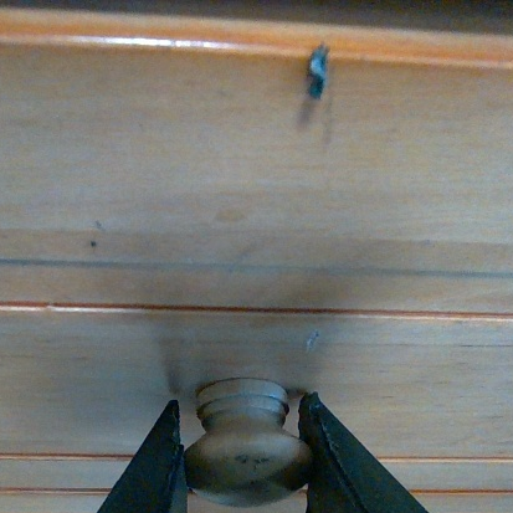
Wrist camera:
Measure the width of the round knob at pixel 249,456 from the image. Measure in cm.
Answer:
1.9 centimeters
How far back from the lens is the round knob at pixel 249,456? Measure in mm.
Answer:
82 millimeters
